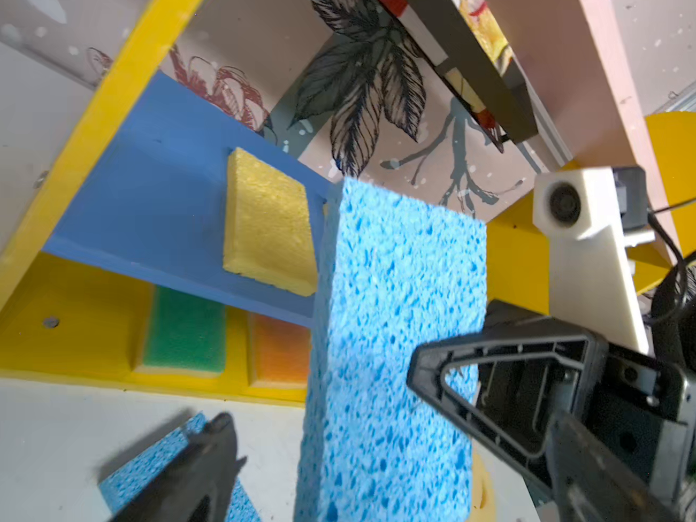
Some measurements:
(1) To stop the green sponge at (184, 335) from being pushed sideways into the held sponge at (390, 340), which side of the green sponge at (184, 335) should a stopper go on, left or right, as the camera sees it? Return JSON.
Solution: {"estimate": "right"}
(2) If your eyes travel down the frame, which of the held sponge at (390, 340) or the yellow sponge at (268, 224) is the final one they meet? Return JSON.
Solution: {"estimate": "the held sponge"}
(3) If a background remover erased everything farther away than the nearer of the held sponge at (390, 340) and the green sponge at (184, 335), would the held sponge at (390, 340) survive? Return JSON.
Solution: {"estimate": "yes"}
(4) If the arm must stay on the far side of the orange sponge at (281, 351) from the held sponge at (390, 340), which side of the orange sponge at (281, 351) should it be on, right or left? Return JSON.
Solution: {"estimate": "left"}
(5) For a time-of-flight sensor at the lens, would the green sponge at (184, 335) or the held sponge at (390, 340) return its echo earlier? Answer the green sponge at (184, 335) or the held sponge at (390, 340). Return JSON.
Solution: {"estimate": "the held sponge"}
